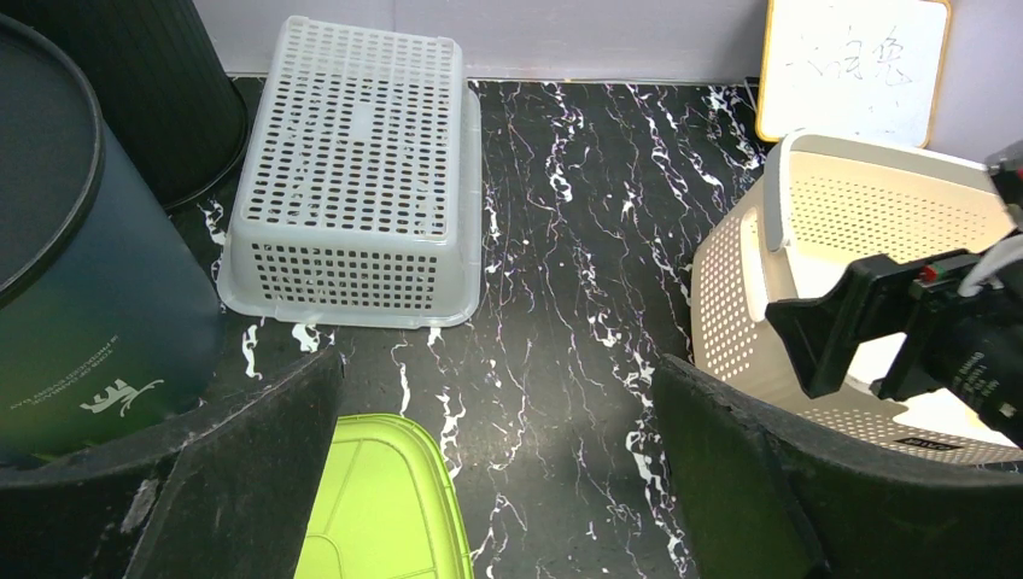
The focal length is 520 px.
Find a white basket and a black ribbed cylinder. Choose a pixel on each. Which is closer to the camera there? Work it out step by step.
White basket: at (352, 244), depth ≈ 45.7 cm
Black ribbed cylinder: at (136, 42), depth ≈ 40.9 cm
Comparison: 40.9 < 45.7
Closer to the camera: black ribbed cylinder
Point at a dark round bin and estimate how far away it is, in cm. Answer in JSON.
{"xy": [111, 331], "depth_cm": 31.8}
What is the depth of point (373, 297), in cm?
51.3
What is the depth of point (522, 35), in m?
0.684
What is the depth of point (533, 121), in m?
0.692
